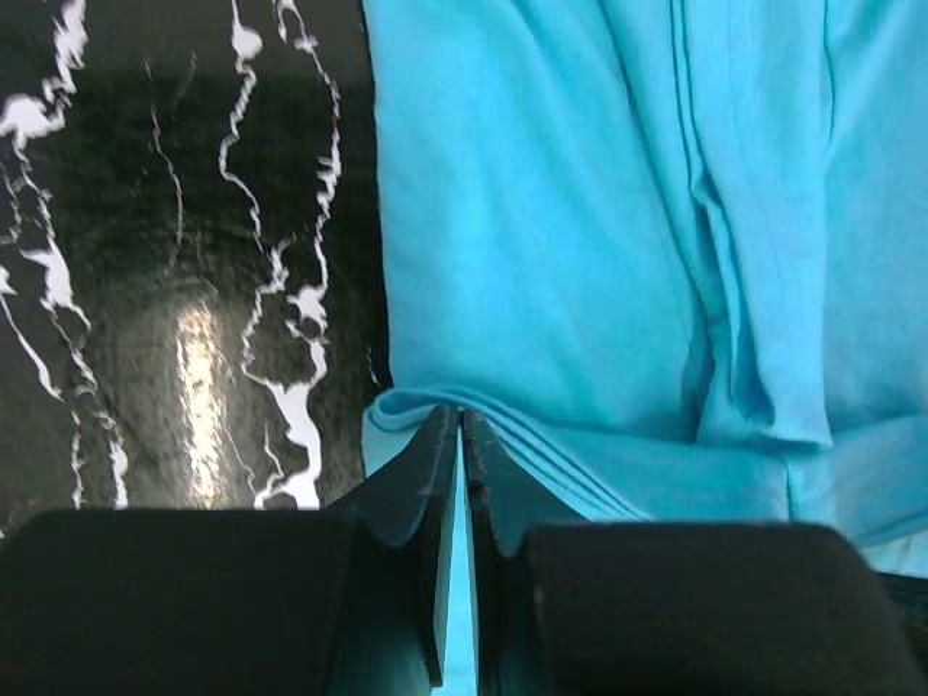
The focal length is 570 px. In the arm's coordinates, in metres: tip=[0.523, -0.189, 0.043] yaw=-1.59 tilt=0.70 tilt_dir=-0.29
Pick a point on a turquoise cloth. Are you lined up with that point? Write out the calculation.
Turquoise cloth: pixel (656, 203)
Going straight down, the gripper lands at: (458, 426)
Offset right in the picture ≈ 0.061 m
Offset up in the picture ≈ 0.059 m
Picture right, in the arm's axes = (cos(yaw), sin(yaw)) = (cos(-1.59), sin(-1.59)) = (-0.019, -1.000)
Picture up, in the arm's axes = (-sin(yaw), cos(yaw)) = (1.000, -0.019)
Move = offset right × picture right + offset up × picture up = 0.061 × (-0.019, -1.000) + 0.059 × (1.000, -0.019) = (0.058, -0.062) m
Target = tip + move = (0.523, -0.189) + (0.058, -0.062) = (0.581, -0.251) m
Distance to move = √(0.058² + (-0.062)²) = 0.085 m
Lined up (within 0.02 m)? 0.085 ≥ 0.02, so no
